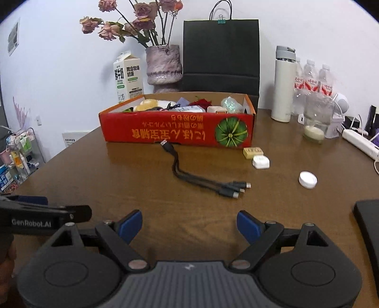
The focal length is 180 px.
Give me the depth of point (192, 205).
20.7 cm.
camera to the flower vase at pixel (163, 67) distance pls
52.3 cm.
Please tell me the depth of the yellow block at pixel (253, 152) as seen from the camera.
28.7 cm.
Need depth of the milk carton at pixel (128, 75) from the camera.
49.5 cm.
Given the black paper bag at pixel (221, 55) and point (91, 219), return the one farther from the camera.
The black paper bag at pixel (221, 55).
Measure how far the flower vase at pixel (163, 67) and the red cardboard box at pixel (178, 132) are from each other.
34.8 cm.
